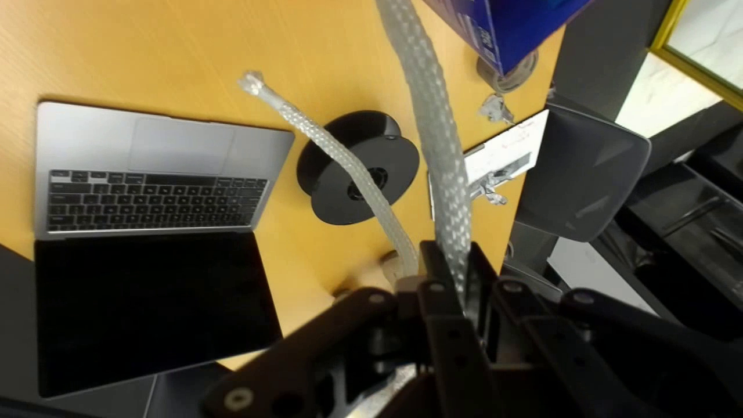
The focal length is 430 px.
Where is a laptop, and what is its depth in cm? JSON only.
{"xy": [153, 278], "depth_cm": 60.8}
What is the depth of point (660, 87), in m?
3.416
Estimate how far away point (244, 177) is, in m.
0.643
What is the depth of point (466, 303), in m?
0.153
